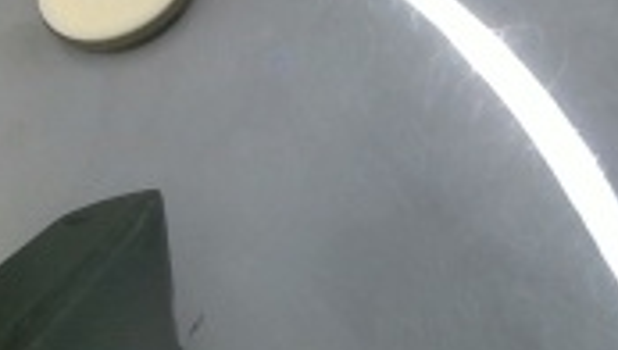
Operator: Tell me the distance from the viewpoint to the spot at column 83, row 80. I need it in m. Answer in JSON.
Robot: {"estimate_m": 0.173}
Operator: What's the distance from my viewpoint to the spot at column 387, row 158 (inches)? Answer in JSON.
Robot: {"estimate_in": 5.7}
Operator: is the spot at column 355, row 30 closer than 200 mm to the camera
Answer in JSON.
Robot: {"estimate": true}
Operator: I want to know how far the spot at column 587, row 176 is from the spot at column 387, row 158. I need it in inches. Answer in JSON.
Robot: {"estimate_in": 1.4}
